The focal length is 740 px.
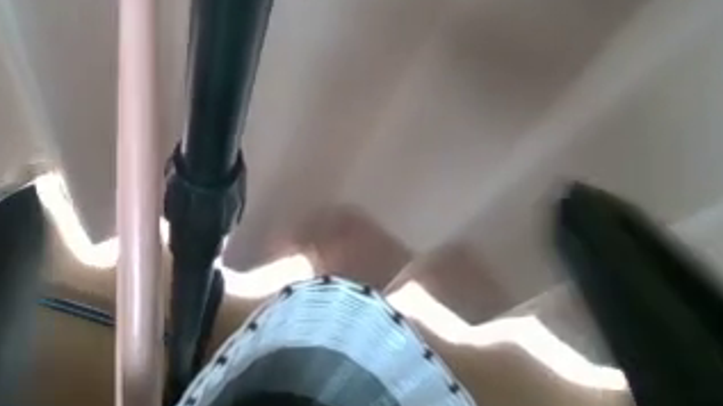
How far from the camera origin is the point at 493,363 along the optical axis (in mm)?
1122

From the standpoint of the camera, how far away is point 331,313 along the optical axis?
0.679 meters

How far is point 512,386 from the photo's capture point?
111.6 centimetres

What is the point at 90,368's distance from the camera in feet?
3.125

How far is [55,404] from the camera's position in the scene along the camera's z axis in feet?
3.086

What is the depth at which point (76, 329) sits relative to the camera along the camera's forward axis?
969mm

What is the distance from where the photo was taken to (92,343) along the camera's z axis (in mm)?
960
